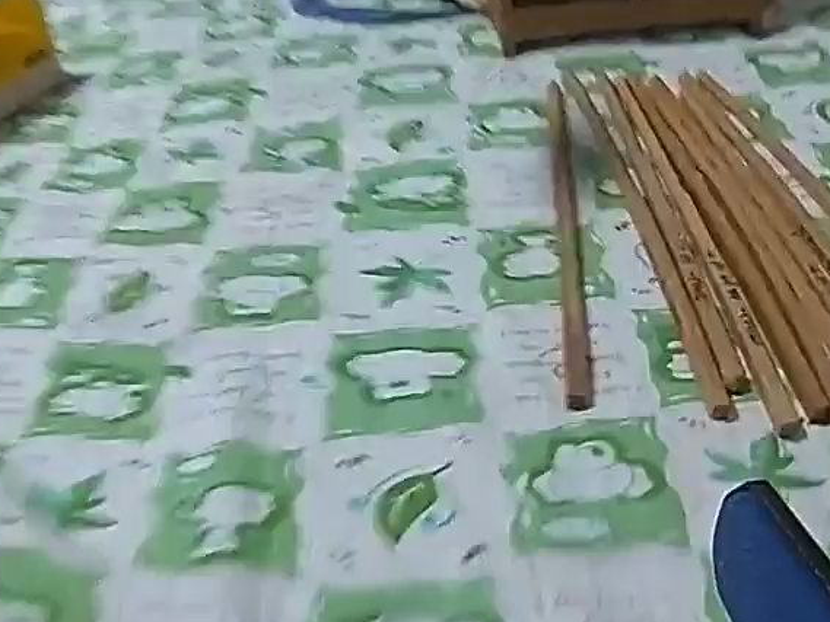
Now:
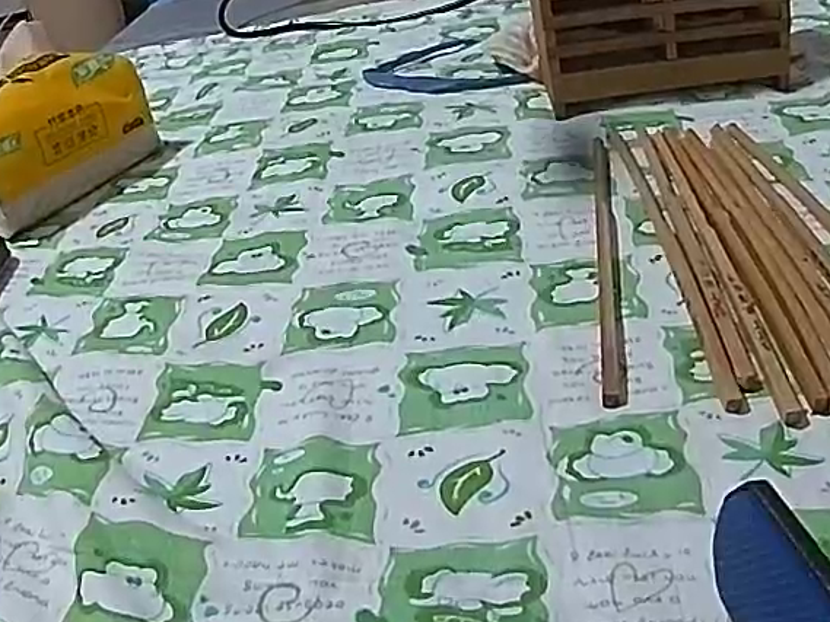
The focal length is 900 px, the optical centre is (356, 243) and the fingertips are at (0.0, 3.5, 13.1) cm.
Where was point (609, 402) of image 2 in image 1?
[574, 403]
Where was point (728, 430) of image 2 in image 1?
[714, 442]
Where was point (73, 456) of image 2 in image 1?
out of view
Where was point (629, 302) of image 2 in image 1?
[594, 278]
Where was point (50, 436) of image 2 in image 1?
out of view
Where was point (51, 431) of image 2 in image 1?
out of view
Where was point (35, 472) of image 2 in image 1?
out of view
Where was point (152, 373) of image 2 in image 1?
[42, 353]
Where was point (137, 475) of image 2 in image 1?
[23, 483]
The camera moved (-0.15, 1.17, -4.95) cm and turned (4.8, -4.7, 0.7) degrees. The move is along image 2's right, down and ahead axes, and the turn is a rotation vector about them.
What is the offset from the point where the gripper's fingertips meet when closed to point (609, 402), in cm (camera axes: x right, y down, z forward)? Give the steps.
In image 1: (574, 403)
Lens distortion: small
With the camera's turn undone = (574, 403) rotated by (-4.8, 4.7, -0.7) degrees = (661, 484)
Shift in y = 484 - 402 = 82 px
Pixels from centre = 484 - 243 = 241 px
Depth = (focal length * move down - pixels from centre * move ahead) / shift = (900 * 1.17 - 241 * (-4.95)) / 82 = (1053 - (-1192.95)) / 82 = 2245.95 / 82 = 27.4 cm
Right of the camera ~ 8.0 cm
Down from the camera ~ 5.0 cm
From the fingertips = (right, down, depth) - fingertips = (8.0, 5.0, 27.4) - (0.0, 3.5, 13.1) = (8.0, 1.5, 14.3) cm
Would the fingertips close on that exact spot? no
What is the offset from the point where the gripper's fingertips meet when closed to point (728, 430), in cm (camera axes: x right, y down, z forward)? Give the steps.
In image 1: (714, 442)
Lens distortion: significant, but it mostly cancels in the depth
With the camera's turn undone = (714, 442) rotated by (-4.8, 4.7, -0.7) degrees = (815, 527)
Shift in y = 527 - 430 = 97 px
Pixels from centre = 527 - 243 = 284 px
Depth = (focal length * move down - pixels from centre * move ahead) / shift = (900 * 1.17 - 284 * (-4.95)) / 97 = (1053 - (-1405.8)) / 97 = 2458.8 / 97 = 25.3 cm
Right of the camera ~ 11.4 cm
Down from the camera ~ 5.7 cm
From the fingertips = (right, down, depth) - fingertips = (11.4, 5.7, 25.3) - (0.0, 3.5, 13.1) = (11.4, 2.2, 12.2) cm
Would the fingertips close on that exact spot? no
